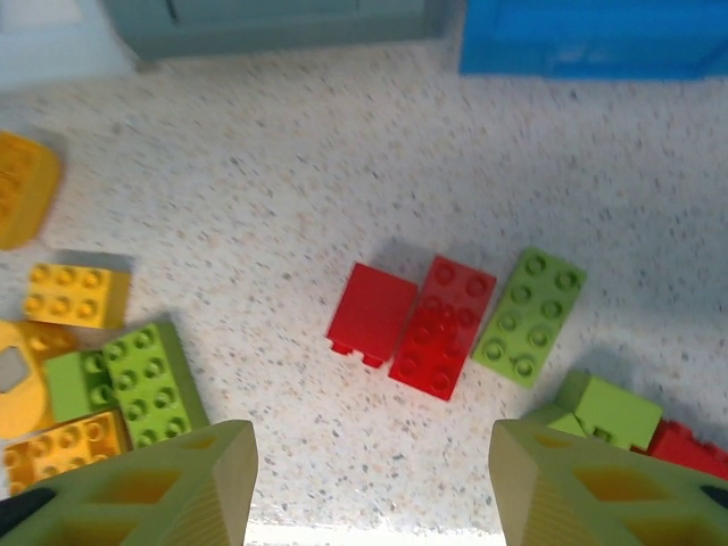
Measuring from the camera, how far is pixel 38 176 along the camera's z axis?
0.819 ft

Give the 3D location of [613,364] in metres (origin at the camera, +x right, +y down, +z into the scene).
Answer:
(0.122, 0.043, 0.217)

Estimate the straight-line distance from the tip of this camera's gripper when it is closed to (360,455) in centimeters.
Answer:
14.6

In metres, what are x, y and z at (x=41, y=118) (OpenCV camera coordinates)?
(-0.202, -0.099, 0.275)

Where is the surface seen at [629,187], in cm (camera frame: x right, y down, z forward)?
(13.5, -4.6, 22.6)

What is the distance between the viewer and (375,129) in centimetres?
24.7

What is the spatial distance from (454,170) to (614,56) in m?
0.086

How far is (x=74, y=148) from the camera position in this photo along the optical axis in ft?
0.884

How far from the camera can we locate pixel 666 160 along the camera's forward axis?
0.226 m

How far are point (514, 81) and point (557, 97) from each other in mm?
24

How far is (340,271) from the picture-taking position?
24.0 cm

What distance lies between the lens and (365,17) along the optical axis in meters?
0.207

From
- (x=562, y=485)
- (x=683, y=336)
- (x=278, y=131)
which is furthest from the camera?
(x=278, y=131)

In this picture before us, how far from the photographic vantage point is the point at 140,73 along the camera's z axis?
0.886ft

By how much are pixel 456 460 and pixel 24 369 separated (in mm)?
221

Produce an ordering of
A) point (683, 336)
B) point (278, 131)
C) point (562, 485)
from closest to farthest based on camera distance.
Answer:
1. point (562, 485)
2. point (683, 336)
3. point (278, 131)

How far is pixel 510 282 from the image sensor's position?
21.9cm

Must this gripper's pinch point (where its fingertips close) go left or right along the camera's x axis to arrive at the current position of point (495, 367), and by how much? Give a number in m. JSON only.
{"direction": "right", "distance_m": 0.061}

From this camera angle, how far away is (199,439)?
8.1 cm

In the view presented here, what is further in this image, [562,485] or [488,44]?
[488,44]

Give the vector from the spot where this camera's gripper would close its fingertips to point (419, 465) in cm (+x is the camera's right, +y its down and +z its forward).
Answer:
(2.6, 6.0, 13.0)

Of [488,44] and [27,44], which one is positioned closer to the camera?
[488,44]

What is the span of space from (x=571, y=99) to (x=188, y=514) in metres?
0.254

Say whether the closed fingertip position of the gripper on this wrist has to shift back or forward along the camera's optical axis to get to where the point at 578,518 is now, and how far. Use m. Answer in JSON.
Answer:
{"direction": "back", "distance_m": 0.036}

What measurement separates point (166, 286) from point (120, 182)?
71 millimetres

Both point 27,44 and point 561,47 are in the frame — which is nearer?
point 561,47

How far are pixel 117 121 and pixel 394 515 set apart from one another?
10.80 inches
